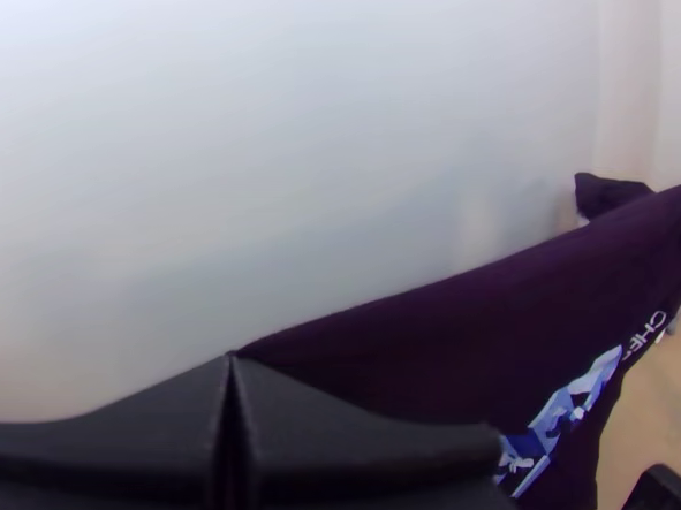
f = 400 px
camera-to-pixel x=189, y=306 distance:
592 millimeters.
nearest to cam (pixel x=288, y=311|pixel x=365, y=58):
Pixel x=365, y=58.
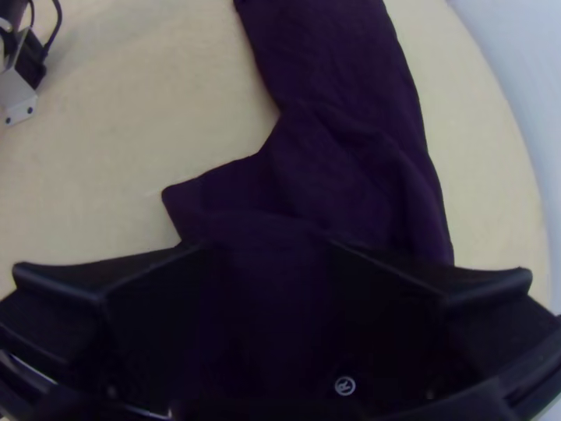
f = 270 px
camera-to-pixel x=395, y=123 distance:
200 millimeters.
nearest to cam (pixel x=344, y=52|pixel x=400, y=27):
Pixel x=344, y=52.
